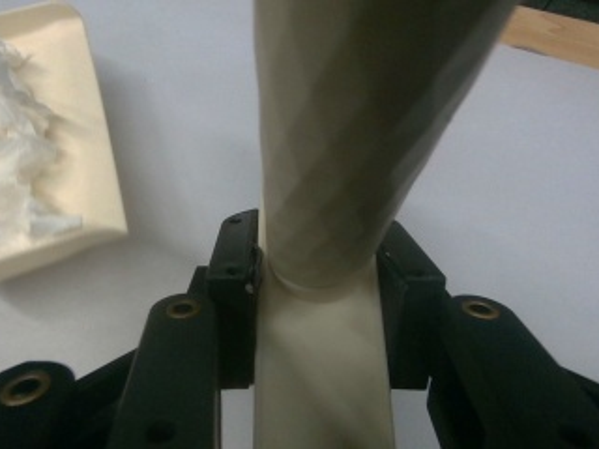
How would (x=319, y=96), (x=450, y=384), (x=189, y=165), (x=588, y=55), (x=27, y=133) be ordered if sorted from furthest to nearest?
(x=588, y=55) → (x=189, y=165) → (x=27, y=133) → (x=450, y=384) → (x=319, y=96)

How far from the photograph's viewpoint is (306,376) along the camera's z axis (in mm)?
77

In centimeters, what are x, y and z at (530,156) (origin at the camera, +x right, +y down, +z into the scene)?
(14.5, -4.3, 26.8)

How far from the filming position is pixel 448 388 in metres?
0.070

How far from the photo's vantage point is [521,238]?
235mm

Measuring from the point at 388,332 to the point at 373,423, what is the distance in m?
0.019

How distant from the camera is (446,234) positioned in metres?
0.233

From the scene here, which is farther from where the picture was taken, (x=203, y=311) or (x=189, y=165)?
(x=189, y=165)

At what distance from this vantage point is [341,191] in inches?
2.23

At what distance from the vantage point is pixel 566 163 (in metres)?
0.265

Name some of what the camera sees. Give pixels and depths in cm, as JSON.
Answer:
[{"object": "dustpan", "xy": [90, 158], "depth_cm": 19.1}]

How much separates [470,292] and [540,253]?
4.9cm

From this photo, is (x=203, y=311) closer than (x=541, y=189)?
Yes

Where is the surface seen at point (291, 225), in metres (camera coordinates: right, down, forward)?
(-0.002, 0.000, 0.068)

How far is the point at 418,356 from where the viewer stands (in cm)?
8.3

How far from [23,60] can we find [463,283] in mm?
272

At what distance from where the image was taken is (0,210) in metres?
0.161

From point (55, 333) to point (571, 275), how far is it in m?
0.266
